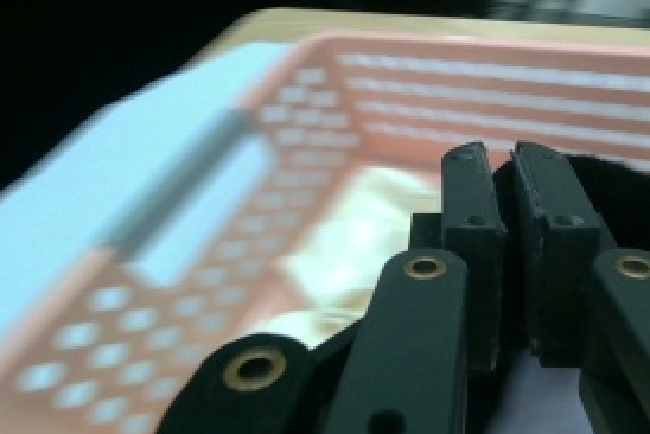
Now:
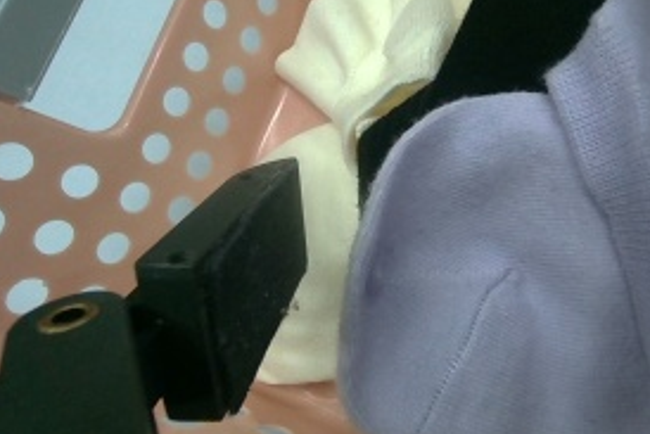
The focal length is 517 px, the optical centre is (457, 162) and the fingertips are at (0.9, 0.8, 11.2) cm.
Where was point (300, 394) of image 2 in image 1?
out of view
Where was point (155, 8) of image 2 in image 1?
[218, 215]
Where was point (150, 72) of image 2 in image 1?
[202, 254]
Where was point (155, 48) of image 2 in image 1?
[210, 238]
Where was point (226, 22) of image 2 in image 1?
[258, 230]
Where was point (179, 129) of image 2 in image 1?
[208, 296]
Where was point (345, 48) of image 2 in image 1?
[331, 260]
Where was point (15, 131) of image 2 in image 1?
[121, 280]
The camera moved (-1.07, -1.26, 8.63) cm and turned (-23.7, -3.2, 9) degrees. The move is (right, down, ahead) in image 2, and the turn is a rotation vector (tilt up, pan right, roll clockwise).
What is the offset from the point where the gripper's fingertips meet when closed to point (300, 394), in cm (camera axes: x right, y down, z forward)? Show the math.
Match in image 1: out of view, so can't triangulate
Depth by eye ≈ 14.1 cm
Right of the camera = (x - centre x) × depth / focal length = (300 - 457) × 14.1 / 517 = -4.3 cm
Down from the camera = (y - centre y) × depth / focal length = (394 - 162) × 14.1 / 517 = 6.3 cm
Offset = (right, down, depth) - fingertips = (-4.3, 6.3, 14.1) - (0.9, 0.8, 11.2) = (-5.2, 5.5, 2.9) cm
Is that point where the fingertips would close? no
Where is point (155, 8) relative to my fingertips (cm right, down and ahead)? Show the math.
Match in image 1: (218, 215)
Lens distortion: small
With the camera's turn undone = (218, 215) rotated by (23.7, 3.2, -9) degrees = (240, 34)
Parallax in x = 240 - 155 = 85 px
Pixels from centre = 240 - 457 = -217 px
Depth = (focal length × move right - pixels from centre × move ahead) / parallax = (517 × (-1.07) - (-217) × 8.63) / 85 = (-553.19 - (-1872.71)) / 85 = 1319.52 / 85 = 15.5 cm
Right of the camera ≈ -9.2 cm
Down from the camera ≈ -4.7 cm
Offset = (right, down, depth) - fingertips = (-9.2, -4.7, 15.5) - (0.9, 0.8, 11.2) = (-10.1, -5.5, 4.3) cm
Is that point where the fingertips would close? no
